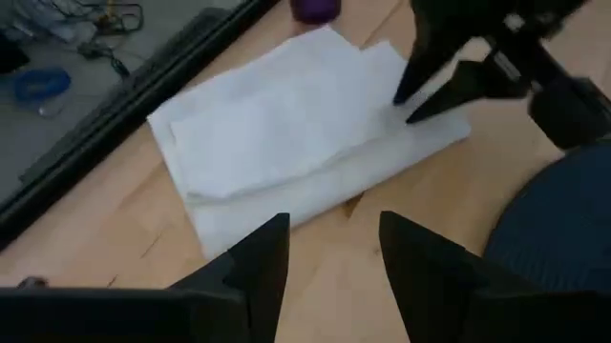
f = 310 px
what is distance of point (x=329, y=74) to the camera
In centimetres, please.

Depth: 32.3cm.

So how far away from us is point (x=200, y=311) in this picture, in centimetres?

Estimated at 3.8cm.

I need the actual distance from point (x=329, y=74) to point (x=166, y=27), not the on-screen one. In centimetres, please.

~209.1cm

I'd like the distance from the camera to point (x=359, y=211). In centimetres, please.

I'd say 23.9cm.

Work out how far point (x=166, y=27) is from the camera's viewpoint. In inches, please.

Somewhere near 78.1in.

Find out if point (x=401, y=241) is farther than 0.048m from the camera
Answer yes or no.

yes

